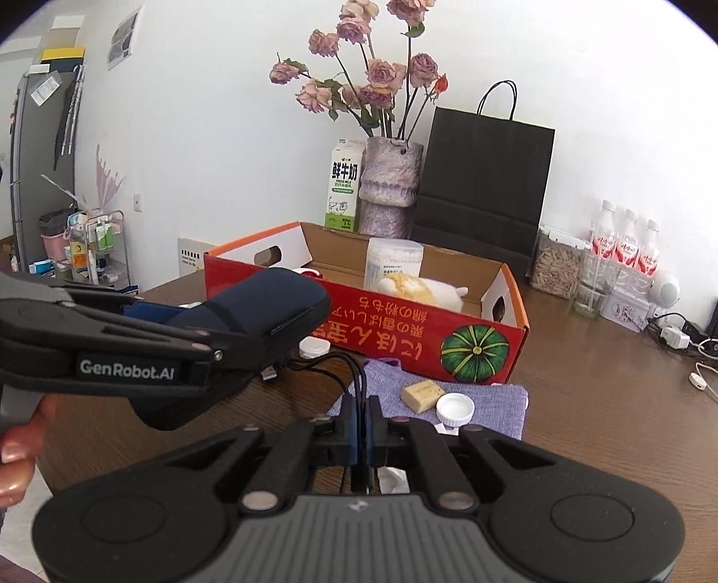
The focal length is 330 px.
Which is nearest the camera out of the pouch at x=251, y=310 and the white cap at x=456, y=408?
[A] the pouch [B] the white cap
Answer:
[A]
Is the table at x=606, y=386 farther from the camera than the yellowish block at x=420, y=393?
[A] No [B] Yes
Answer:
[B]
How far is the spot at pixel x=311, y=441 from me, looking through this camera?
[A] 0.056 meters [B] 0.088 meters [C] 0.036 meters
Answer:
[B]
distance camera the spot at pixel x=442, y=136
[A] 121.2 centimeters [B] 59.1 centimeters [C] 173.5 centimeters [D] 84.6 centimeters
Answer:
[B]
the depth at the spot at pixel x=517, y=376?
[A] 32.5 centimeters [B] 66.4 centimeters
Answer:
[A]
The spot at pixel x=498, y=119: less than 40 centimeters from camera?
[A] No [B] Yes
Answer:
[A]
